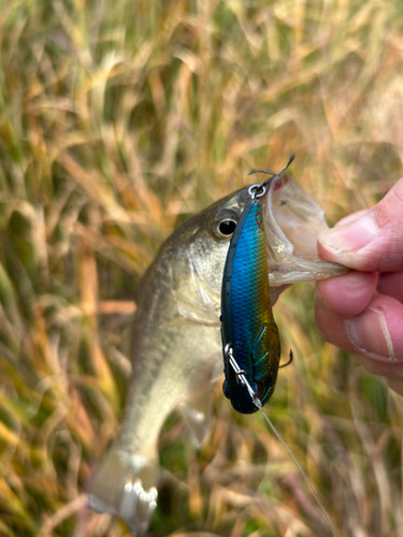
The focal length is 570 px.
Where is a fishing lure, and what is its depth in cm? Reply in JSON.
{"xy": [249, 310], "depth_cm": 14.5}
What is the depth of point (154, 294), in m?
0.201
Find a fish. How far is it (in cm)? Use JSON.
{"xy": [195, 334], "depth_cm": 19.6}
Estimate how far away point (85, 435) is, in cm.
28.9
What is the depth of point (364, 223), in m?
0.190
